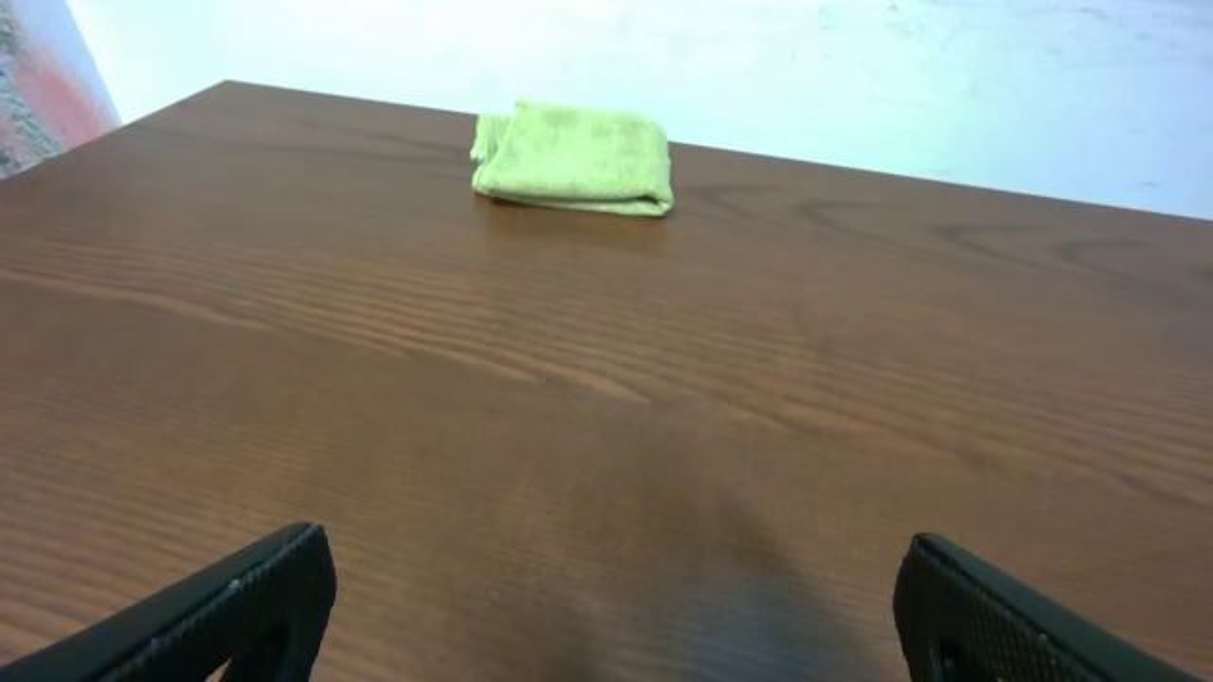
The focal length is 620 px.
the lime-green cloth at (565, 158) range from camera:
470 mm
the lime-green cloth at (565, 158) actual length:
158 mm
